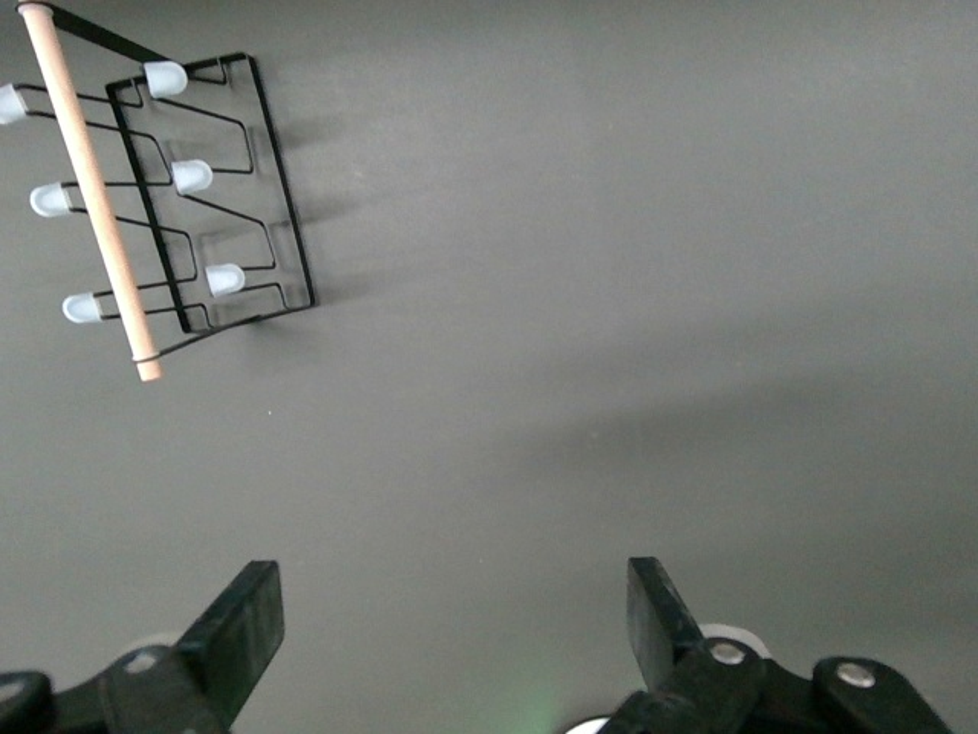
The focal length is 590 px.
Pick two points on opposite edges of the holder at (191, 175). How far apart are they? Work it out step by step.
Actual size: about 26.0 cm
Edge pixels: (108, 31), (209, 336)
Size in the image = sqrt((209 - 108)^2 + (336 - 31)^2) = 321 px
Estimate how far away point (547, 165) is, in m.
0.541
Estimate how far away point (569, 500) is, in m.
0.620
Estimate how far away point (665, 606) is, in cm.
12.4
